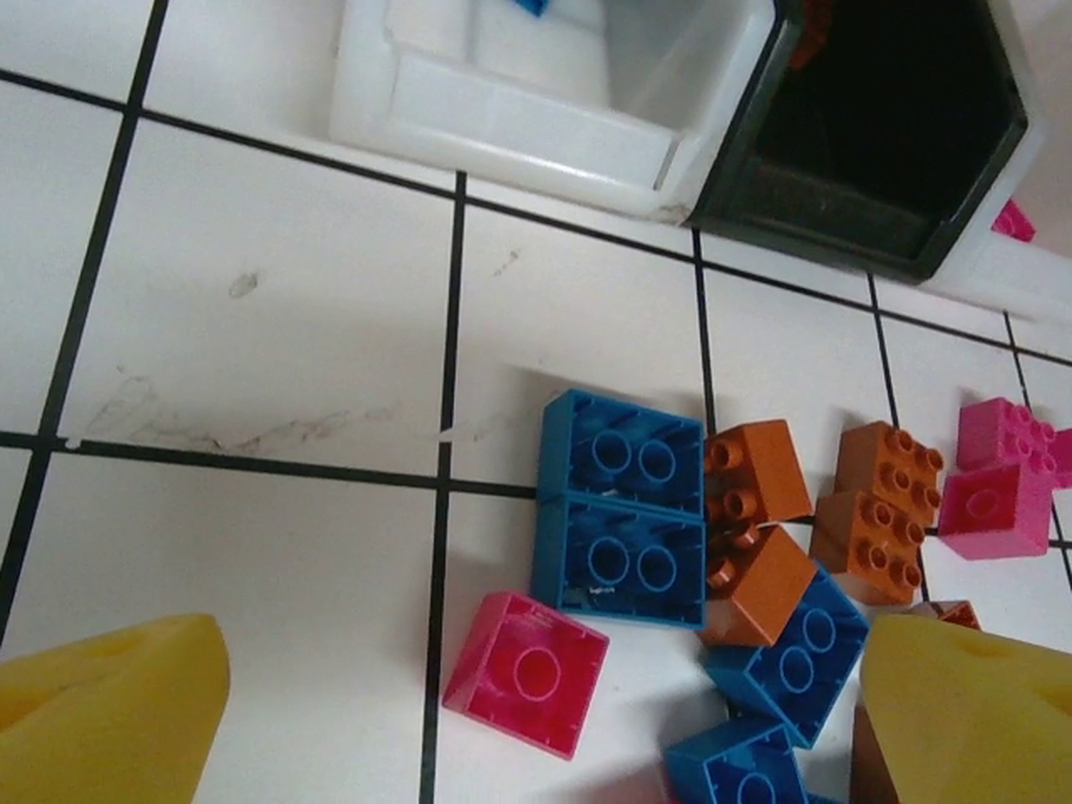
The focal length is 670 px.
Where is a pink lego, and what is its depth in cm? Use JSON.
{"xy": [528, 670], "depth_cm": 17.0}
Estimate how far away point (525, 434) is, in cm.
21.2
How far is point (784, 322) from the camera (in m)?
0.276
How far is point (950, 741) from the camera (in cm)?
7.5
